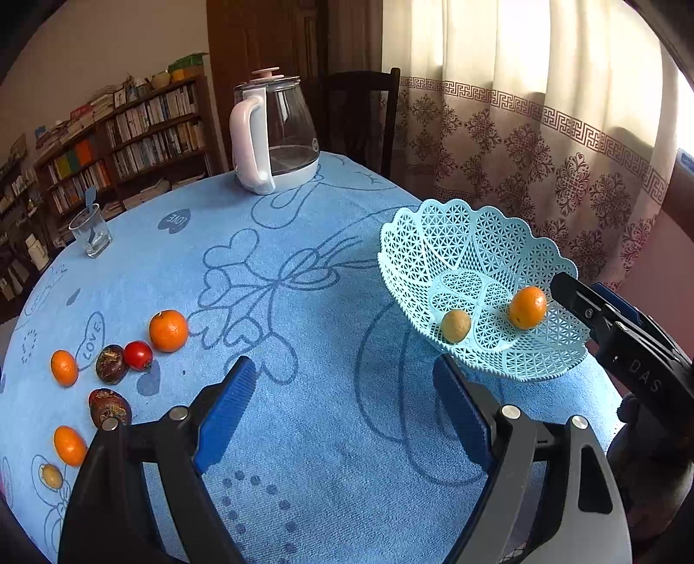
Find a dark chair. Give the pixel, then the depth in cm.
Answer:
(360, 117), 107.7 cm

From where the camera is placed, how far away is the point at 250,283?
10.20 inches

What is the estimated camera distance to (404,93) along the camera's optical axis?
0.900 m

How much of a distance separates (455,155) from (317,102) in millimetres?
1330

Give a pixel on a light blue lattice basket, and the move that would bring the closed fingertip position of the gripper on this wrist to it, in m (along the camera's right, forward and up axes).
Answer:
(434, 243), offset (0.097, 0.142, 0.080)

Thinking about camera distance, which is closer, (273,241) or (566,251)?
(273,241)

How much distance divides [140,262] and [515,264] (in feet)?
1.574

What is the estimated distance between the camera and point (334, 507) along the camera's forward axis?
0.122 meters

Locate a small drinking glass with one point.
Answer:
(91, 232)

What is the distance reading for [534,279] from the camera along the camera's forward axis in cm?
24.0

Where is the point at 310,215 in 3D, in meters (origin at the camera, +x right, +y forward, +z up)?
(-0.045, 0.343, 0.093)

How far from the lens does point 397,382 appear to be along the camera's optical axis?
0.188 metres

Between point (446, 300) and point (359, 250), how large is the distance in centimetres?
11.0

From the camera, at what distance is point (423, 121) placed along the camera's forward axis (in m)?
0.911

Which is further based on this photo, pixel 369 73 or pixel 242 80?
pixel 242 80

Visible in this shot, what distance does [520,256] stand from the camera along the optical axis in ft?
0.838

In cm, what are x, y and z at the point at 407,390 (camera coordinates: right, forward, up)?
(4.7, 18.2, -7.7)

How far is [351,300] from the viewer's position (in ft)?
0.806

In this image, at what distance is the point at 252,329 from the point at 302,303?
5.1 cm

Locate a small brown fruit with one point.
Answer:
[51,475]

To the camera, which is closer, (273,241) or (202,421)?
(202,421)

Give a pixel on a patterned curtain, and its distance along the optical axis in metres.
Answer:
(542,152), 0.441 metres

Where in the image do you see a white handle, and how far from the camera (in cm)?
(243, 140), 29.0 cm
